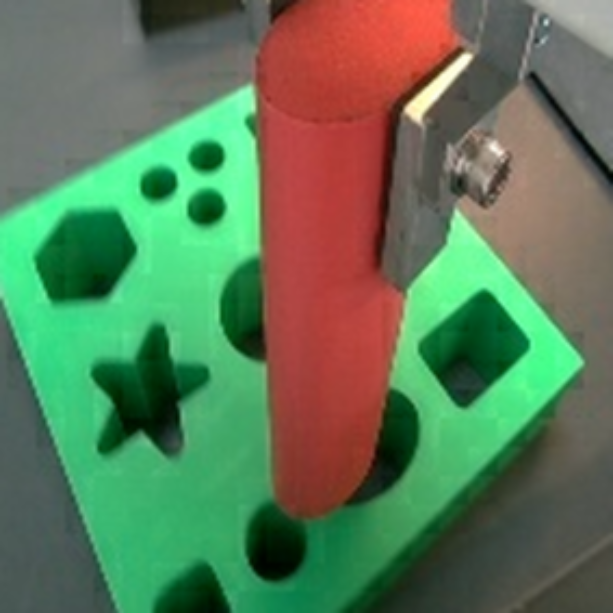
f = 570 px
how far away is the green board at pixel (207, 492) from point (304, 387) 93mm
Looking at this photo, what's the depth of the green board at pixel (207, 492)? 245mm
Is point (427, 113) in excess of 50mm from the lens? yes
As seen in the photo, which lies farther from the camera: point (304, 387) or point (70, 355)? point (70, 355)
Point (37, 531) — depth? 284mm
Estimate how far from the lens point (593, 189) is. 407mm
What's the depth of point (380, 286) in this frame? 153mm
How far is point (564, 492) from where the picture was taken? 303mm
